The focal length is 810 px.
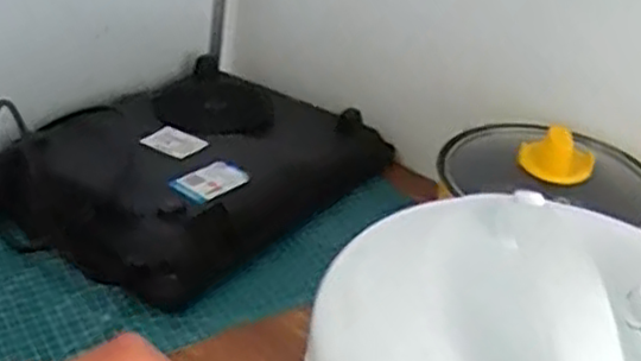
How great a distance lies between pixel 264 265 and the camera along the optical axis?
2.288 ft

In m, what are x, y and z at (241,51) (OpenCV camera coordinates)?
(-0.099, -0.161, 1.012)

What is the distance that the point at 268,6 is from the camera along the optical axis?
1.016 meters

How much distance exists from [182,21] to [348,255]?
28.45 inches

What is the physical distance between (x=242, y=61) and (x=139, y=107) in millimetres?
227

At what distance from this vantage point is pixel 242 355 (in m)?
0.618

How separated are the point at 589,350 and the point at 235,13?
74.3 cm

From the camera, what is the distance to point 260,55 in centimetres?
104.0

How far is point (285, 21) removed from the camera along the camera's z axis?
1.047 metres

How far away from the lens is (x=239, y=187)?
722 mm

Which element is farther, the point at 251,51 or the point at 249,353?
the point at 251,51

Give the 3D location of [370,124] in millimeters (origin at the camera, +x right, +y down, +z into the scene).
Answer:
(54, -61, 875)

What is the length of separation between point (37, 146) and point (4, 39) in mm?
129

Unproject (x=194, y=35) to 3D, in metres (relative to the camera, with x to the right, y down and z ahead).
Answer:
(-0.169, -0.195, 1.084)

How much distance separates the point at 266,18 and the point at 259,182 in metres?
0.344

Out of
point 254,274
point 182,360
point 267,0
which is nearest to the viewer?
point 182,360

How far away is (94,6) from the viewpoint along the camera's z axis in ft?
2.854

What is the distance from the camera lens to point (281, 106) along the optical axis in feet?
2.894

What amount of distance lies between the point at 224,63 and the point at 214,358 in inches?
18.75

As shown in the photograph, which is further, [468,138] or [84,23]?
[84,23]

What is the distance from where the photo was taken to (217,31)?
0.953 metres

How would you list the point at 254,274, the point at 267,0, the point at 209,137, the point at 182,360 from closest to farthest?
the point at 182,360
the point at 254,274
the point at 209,137
the point at 267,0

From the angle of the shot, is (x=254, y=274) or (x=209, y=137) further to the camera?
(x=209, y=137)
